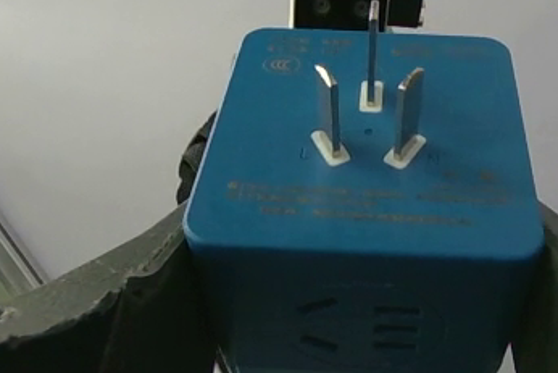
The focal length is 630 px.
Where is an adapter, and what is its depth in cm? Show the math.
Location: (366, 231)
Edge pixels: (192, 192), (540, 208)
Size in the image = √((540 − 192)² + (208 − 192)²) = 348 px
True size ≈ 5.9 cm
Distance from the camera = focal length × true size ÷ size in the image = 630 × 5.9 ÷ 348 = 10.7 cm
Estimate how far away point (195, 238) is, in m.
0.103
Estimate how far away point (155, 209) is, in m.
0.739
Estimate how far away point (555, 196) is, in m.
0.714
